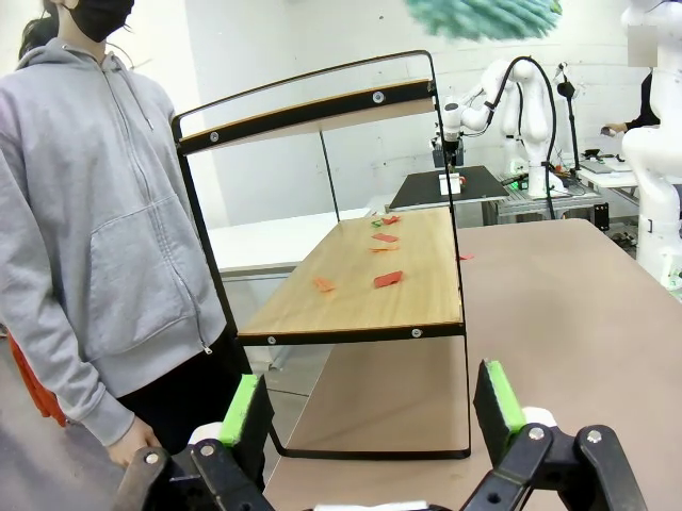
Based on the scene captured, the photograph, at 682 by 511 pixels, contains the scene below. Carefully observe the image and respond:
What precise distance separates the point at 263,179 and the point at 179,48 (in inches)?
37.57

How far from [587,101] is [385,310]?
3.552 m

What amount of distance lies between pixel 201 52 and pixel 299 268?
185.6cm

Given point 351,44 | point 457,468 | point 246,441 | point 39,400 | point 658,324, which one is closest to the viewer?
point 246,441

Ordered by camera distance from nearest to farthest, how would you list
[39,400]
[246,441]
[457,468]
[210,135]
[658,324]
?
[246,441] < [210,135] < [457,468] < [658,324] < [39,400]

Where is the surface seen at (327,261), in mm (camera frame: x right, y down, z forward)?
(-19, 0, 488)

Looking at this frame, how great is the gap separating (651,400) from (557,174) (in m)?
1.942

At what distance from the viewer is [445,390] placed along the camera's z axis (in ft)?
1.465

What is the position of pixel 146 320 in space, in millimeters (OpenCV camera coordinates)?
(-301, 91, 538)

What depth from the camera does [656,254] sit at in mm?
725

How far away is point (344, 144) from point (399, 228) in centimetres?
299.3

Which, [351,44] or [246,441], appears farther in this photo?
[351,44]

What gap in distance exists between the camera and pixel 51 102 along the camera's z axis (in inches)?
15.86

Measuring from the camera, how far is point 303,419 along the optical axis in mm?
446

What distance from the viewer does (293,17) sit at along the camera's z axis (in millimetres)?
3068

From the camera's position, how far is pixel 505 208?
71.42 inches

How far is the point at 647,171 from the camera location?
0.711 meters

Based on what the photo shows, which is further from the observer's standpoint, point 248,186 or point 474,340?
point 248,186

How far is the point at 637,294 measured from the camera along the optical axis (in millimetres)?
525

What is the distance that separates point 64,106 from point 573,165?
2.585m

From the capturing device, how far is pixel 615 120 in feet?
8.986

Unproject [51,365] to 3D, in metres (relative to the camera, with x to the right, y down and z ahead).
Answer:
(-0.381, 0.136, 0.390)

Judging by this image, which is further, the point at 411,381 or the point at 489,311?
the point at 489,311
